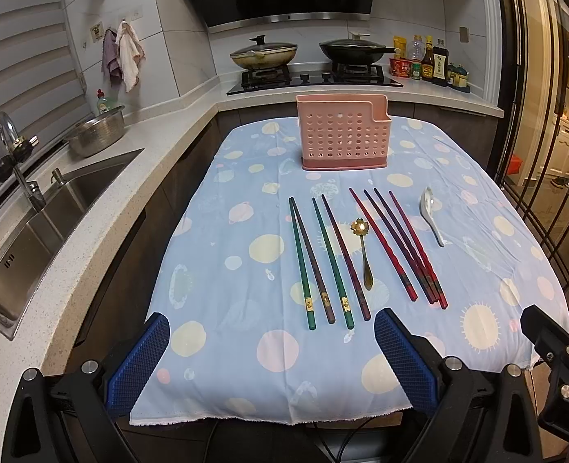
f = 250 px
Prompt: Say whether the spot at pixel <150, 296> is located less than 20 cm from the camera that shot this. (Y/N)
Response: N

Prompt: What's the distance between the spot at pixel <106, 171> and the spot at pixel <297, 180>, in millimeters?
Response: about 555 mm

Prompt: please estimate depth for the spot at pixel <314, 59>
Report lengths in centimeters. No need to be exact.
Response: about 120 cm

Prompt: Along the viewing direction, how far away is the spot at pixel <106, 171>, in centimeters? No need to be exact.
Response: about 58 cm

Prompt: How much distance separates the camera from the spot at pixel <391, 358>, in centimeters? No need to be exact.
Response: about 9 cm

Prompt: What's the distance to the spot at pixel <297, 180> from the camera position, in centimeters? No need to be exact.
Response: about 48 cm

